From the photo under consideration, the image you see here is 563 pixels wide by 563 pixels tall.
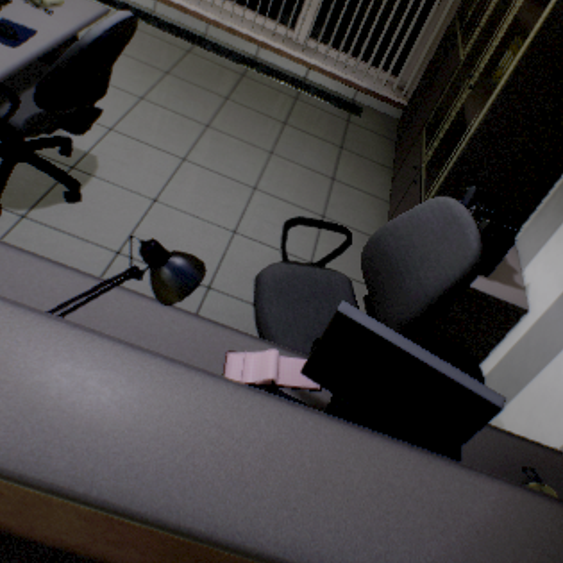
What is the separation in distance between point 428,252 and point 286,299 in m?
0.62

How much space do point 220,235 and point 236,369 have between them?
5.52 ft

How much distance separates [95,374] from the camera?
4.03ft

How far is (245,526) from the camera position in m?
1.12

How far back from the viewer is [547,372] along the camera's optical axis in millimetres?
2407

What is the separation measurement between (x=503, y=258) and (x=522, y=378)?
0.68 m

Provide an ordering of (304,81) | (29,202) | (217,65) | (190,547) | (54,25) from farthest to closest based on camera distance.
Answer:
(304,81) > (217,65) > (29,202) > (54,25) > (190,547)

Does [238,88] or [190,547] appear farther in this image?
[238,88]

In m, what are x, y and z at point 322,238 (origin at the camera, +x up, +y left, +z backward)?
(0.29, -0.28, -3.72)

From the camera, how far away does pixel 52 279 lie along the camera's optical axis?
6.18 ft

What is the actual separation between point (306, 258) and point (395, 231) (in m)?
1.22

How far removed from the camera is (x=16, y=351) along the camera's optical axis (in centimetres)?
121

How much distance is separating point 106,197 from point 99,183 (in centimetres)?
13

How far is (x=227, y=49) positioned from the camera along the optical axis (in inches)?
202

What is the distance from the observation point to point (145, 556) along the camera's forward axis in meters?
1.36

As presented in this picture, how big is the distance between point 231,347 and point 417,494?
2.73ft

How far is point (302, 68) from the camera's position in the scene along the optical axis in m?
5.23

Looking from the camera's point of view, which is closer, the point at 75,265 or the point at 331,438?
the point at 331,438

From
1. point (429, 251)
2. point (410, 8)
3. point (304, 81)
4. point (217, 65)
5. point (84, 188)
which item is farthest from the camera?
point (304, 81)

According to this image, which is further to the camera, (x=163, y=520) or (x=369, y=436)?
(x=369, y=436)

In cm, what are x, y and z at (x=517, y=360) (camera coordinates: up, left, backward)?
(-37, -114, -269)

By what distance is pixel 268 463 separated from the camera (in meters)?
1.21

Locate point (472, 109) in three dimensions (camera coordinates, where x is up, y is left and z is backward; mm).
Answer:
(964, -1076, -3031)
